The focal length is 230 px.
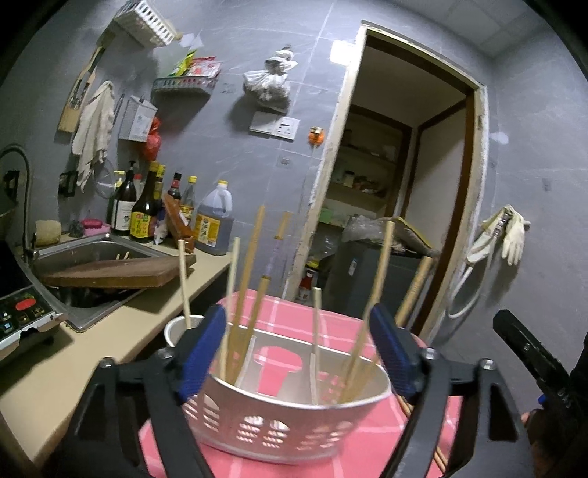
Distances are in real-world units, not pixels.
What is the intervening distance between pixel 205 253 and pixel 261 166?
36.8 centimetres

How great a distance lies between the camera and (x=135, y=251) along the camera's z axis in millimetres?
563

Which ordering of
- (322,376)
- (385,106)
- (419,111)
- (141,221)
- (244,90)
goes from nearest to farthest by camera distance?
(322,376) < (141,221) < (244,90) < (419,111) < (385,106)

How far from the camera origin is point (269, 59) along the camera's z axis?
606mm

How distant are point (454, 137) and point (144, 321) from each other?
6.138 ft

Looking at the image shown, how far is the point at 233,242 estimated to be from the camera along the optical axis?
2.744ft

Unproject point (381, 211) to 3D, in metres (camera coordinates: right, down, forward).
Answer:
(0.844, -0.364, 2.089)

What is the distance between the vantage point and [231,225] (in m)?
0.77

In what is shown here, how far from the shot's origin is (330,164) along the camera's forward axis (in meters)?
0.80

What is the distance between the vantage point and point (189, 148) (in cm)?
76.3

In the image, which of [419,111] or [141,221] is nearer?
[141,221]

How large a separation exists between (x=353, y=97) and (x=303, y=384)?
233.4 cm

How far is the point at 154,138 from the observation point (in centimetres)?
69.3

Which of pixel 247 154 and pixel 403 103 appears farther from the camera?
pixel 403 103

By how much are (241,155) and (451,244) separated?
3.350 feet

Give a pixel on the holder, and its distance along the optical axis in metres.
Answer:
[294,423], 0.128 metres

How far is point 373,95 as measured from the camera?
5.614ft

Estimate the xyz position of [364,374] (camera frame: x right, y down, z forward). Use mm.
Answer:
(60, 111, 170)
